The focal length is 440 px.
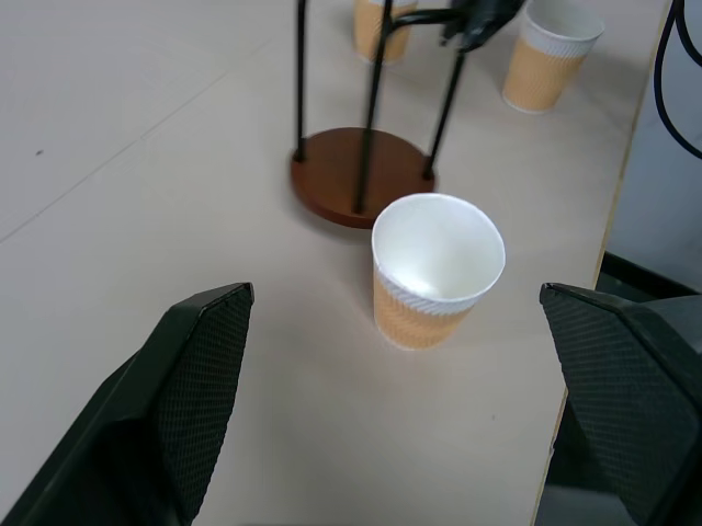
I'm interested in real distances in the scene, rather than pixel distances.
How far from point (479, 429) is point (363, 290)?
11.6 centimetres

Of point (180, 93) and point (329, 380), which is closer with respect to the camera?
point (329, 380)

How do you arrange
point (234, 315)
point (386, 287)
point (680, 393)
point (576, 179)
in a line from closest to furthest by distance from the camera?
1. point (680, 393)
2. point (234, 315)
3. point (386, 287)
4. point (576, 179)

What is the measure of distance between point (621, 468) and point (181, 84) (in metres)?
0.47

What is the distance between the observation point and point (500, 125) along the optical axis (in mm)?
416

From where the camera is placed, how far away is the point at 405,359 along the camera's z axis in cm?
28.2

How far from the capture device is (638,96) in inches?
17.69

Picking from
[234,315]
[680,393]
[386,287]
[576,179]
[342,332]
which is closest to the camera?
[680,393]

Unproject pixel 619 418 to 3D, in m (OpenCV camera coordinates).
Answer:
(0.046, 0.026, 0.074)

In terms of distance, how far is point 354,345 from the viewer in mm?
285

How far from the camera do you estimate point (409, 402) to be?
268mm

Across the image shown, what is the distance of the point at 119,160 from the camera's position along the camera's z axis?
36.9 cm

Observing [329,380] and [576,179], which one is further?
[576,179]

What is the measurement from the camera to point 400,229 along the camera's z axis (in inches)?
10.18

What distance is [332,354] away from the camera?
28.1 cm

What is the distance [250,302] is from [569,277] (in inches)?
11.37

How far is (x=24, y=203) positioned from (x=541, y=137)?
45.2cm

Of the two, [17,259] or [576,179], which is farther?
[576,179]

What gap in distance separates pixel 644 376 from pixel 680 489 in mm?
16

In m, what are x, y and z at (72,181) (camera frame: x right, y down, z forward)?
(-0.230, -0.070, 0.355)

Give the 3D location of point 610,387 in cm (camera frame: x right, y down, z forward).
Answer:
(4.6, 2.2, 7.7)

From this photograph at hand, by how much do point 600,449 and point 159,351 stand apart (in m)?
0.08

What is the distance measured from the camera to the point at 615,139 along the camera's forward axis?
1.351ft
